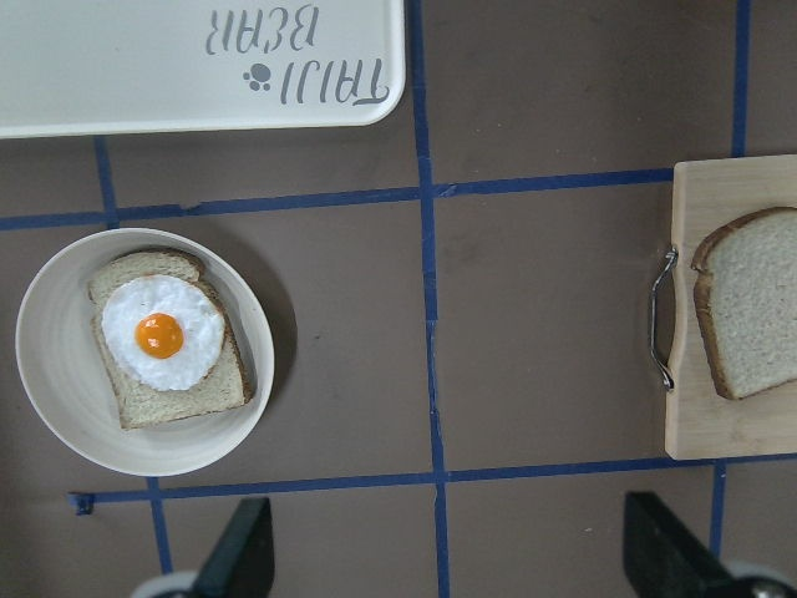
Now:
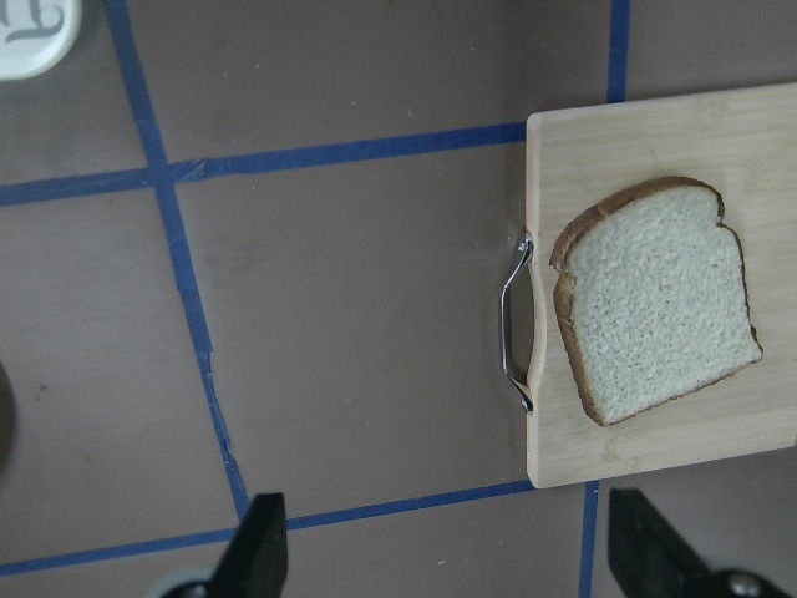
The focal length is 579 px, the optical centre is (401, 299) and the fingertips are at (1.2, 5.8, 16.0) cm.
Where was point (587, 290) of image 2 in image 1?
[720, 285]
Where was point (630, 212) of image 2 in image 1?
[753, 228]
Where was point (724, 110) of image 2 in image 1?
out of view
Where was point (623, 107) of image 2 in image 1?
[744, 159]
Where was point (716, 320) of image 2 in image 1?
out of view
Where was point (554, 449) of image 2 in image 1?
[691, 423]
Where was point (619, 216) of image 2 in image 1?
[744, 230]
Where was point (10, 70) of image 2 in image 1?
[355, 120]
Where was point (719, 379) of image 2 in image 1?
out of view
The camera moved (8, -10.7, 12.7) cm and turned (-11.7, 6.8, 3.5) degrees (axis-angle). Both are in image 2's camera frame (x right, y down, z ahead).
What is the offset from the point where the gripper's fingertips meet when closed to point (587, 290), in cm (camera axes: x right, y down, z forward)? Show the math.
Match in image 1: (720, 285)
Lens distortion: small
Corrected for the turn = (720, 285) rotated by (11.7, -6.8, -3.5) degrees = (638, 151)
Shift in y = 151 - 290 = -139 px
Pixels from centre = 151 - 299 = -148 px
Depth = (focal length · move down - pixels from centre · move ahead) / shift = (579 · (-10.7) - (-148) · 12.7) / (-139) = (-6195.3 - (-1879.6)) / (-139) = -4315.7 / (-139) = 31.0 cm
Right of the camera = (x - centre x) · depth / focal length = (587 - 401) · 31.0 / 579 = 10.0 cm
Down from the camera = (y - centre y) · depth / focal length = (290 - 299) · 31.0 / 579 = -0.5 cm
Offset = (right, down, depth) - fingertips = (10.0, -0.5, 31.0) - (1.2, 5.8, 16.0) = (8.8, -6.3, 15.0) cm
Between the fingers? no
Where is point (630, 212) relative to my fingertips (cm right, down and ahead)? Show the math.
Match in image 1: (753, 228)
Lens distortion: small
Corrected for the turn = (753, 228) rotated by (11.7, -6.8, -3.5) degrees = (671, 92)
Shift in y = 92 - 212 = -120 px
Pixels from centre = 92 - 299 = -207 px
Depth = (focal length · move down - pixels from centre · move ahead) / shift = (579 · (-10.7) - (-207) · 12.7) / (-120) = (-6195.3 - (-2628.9)) / (-120) = -3566.4 / (-120) = 29.7 cm
Right of the camera = (x - centre x) · depth / focal length = (630 - 401) · 29.7 / 579 = 11.7 cm
Down from the camera = (y - centre y) · depth / focal length = (212 - 299) · 29.7 / 579 = -4.5 cm
Offset = (right, down, depth) - fingertips = (11.7, -4.5, 29.7) - (1.2, 5.8, 16.0) = (10.5, -10.3, 13.7) cm
Between the fingers? no
